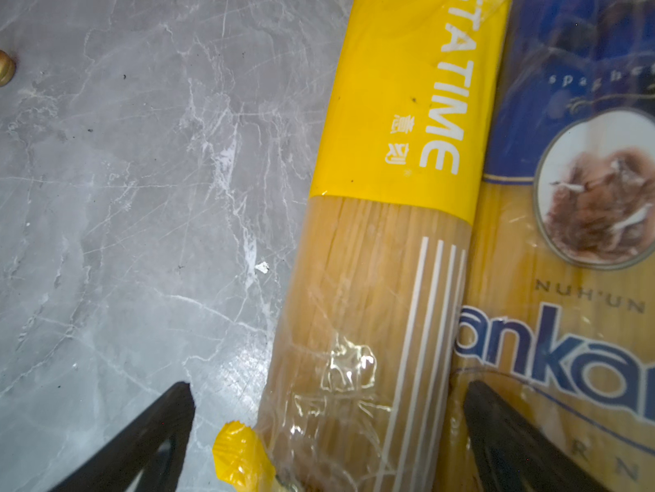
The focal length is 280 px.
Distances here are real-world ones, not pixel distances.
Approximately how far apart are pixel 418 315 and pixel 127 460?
8.8 centimetres

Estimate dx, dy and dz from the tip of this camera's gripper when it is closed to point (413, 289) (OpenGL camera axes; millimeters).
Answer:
(31, 33, -4)

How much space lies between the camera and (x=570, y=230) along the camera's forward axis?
92 millimetres

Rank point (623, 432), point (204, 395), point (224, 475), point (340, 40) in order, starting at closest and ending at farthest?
point (623, 432), point (224, 475), point (204, 395), point (340, 40)

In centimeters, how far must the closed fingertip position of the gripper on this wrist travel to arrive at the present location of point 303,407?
1.2

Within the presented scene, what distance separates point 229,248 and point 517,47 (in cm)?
16.9

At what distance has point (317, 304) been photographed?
109 mm

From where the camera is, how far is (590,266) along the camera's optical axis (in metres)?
0.087

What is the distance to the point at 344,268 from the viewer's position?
0.109 meters

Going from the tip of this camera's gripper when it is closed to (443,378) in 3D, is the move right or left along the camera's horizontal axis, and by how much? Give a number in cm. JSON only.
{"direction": "right", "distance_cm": 4.0}

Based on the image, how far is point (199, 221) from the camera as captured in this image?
0.167m

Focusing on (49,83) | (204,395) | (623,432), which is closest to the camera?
(623,432)

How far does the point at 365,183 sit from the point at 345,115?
0.035 meters

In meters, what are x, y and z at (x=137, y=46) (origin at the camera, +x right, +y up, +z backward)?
(-0.144, 0.142, -0.208)

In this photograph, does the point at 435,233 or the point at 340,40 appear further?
the point at 340,40

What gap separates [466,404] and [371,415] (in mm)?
33

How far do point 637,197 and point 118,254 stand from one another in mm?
248

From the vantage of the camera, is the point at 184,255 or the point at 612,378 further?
the point at 184,255

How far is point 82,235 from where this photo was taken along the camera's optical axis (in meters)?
0.185

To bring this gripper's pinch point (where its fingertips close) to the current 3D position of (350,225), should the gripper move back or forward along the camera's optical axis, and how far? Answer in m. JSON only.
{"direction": "forward", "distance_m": 0.017}

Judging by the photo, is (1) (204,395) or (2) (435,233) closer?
(2) (435,233)

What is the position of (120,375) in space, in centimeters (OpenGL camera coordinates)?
(-11.7, -6.8, -16.0)

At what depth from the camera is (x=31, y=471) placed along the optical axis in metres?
0.161

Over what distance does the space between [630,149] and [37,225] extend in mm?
323

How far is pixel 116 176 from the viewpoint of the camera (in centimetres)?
18.8

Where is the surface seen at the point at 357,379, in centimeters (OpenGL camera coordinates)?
(1.1, -4.3, -9.7)

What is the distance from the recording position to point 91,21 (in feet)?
0.739
